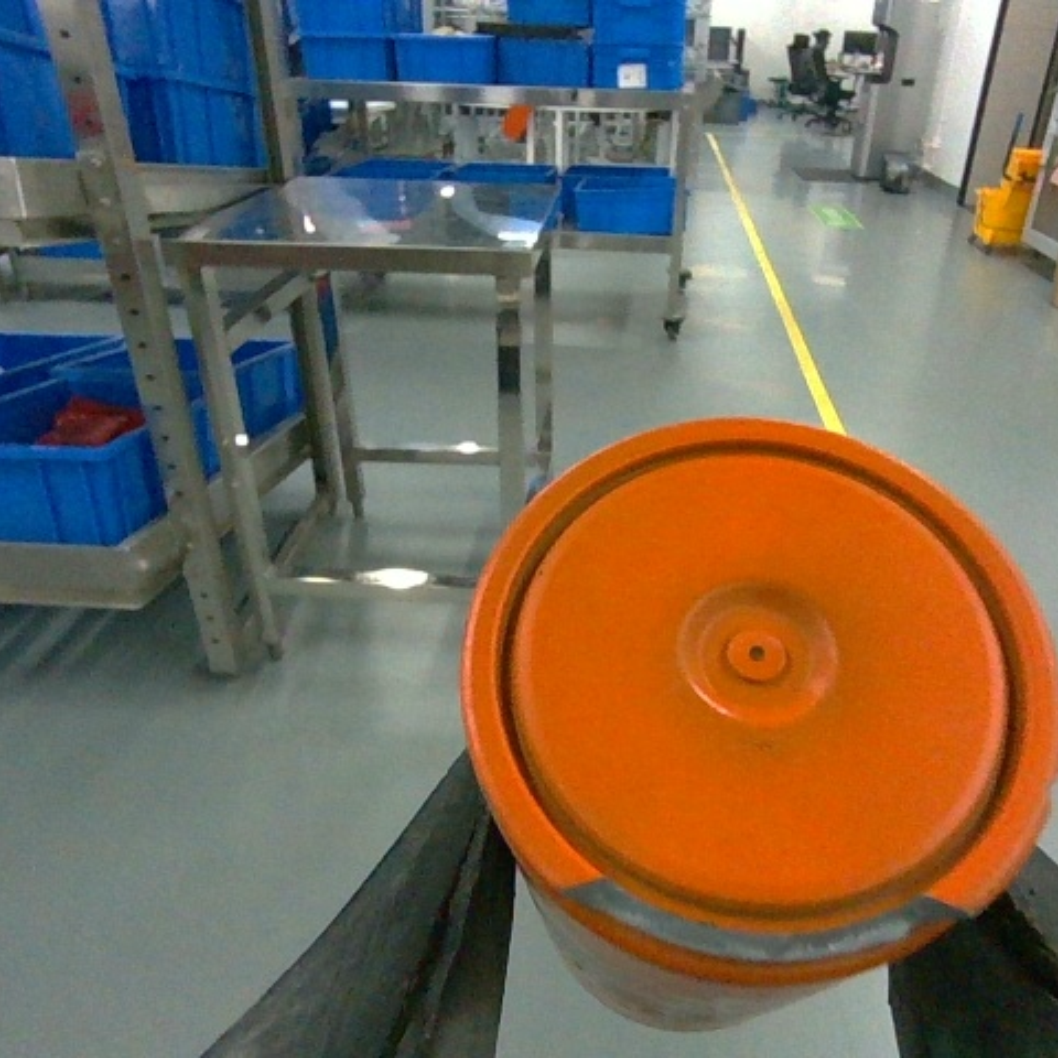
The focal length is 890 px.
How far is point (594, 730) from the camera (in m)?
0.064
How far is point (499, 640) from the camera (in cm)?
6.8
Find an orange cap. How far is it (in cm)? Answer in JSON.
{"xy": [763, 682], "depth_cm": 6.6}
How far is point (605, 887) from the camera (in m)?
0.062
